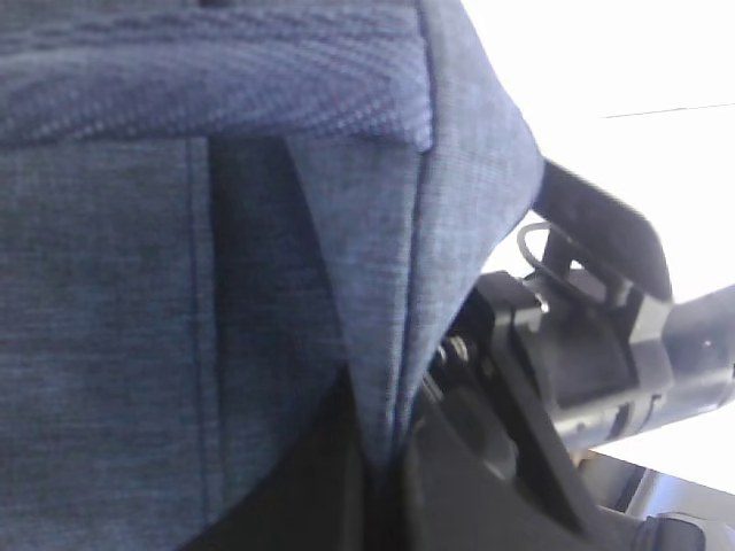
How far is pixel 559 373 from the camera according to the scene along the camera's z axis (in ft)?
0.620

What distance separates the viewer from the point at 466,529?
64 millimetres

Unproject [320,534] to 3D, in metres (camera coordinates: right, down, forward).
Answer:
(-0.005, 0.031, 0.063)

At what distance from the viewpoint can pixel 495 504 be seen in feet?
0.230

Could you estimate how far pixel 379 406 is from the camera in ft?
0.303

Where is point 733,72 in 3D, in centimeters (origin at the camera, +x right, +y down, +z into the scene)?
(41.3, -20.8, 64.4)

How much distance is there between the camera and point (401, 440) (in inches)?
3.45

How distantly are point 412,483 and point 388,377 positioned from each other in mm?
20

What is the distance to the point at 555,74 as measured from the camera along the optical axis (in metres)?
0.602

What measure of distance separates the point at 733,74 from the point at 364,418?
2.390ft

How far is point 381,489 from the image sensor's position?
0.089 meters

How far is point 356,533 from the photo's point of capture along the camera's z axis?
65 millimetres

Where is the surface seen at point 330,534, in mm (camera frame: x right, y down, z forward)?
(-4, 31, 63)

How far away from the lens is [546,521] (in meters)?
0.066
